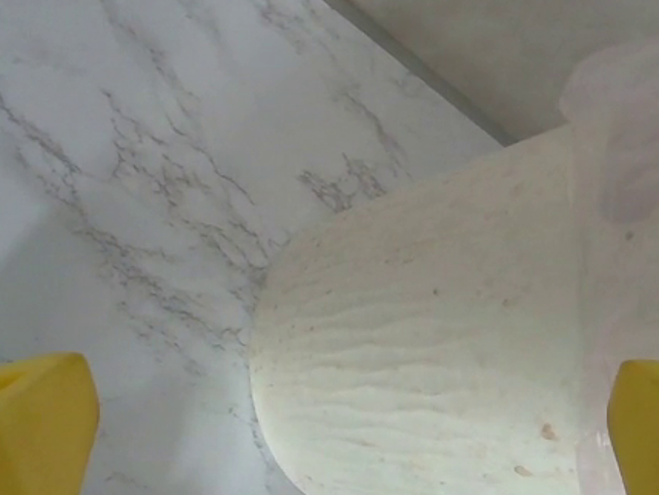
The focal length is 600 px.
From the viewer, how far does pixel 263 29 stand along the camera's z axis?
0.456 m

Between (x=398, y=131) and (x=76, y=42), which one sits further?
(x=398, y=131)

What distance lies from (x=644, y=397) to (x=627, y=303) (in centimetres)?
13.2

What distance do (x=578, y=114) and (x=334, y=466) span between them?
0.759 feet

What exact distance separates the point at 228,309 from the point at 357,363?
11.5 cm

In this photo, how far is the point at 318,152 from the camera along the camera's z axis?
47.5cm

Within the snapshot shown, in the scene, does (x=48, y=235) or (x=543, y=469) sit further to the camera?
(x=48, y=235)

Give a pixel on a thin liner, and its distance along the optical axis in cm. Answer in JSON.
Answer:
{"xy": [656, 126], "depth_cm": 22.0}

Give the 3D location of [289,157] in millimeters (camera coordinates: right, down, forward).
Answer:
(-30, -68, 454)

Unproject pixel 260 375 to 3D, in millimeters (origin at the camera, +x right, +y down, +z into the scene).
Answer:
(-43, 80, 388)

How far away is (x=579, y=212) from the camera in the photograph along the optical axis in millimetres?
233

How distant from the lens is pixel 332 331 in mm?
335

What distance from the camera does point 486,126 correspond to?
667 millimetres

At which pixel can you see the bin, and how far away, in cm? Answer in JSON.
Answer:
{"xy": [441, 372], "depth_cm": 27.1}

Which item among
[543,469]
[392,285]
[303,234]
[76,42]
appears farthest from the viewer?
[303,234]

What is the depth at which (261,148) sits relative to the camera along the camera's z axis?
437 mm

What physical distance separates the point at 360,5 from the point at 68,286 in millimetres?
379

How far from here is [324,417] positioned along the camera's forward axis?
34.1 cm

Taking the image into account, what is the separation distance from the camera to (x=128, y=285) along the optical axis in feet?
1.164
